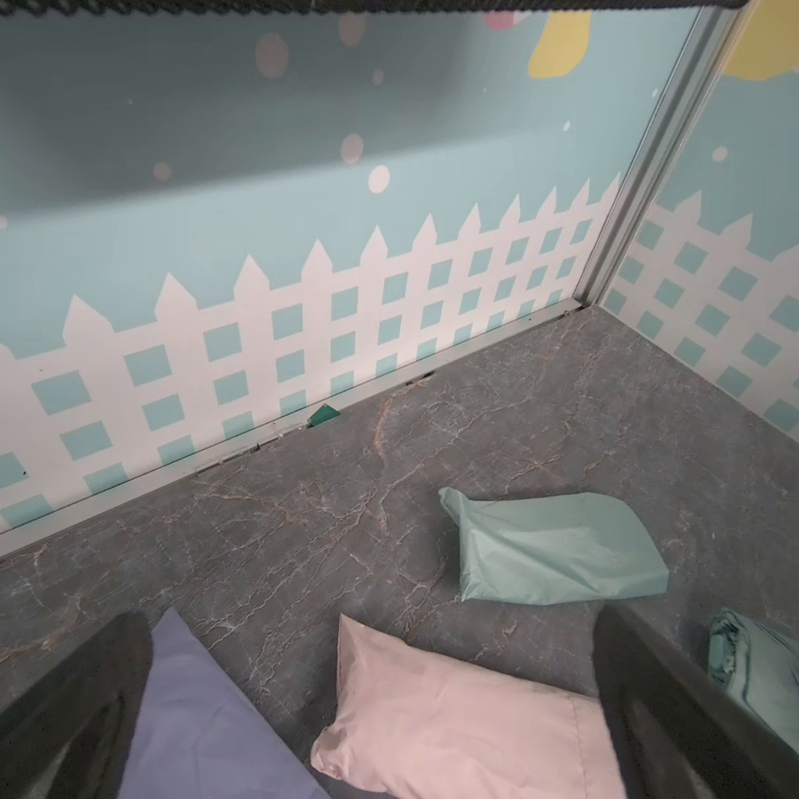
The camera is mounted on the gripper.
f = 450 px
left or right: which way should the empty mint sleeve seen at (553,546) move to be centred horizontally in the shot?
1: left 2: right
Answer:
1
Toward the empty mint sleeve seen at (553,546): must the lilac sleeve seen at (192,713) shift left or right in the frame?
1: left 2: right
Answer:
2
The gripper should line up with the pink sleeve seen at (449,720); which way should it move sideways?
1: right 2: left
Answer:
1
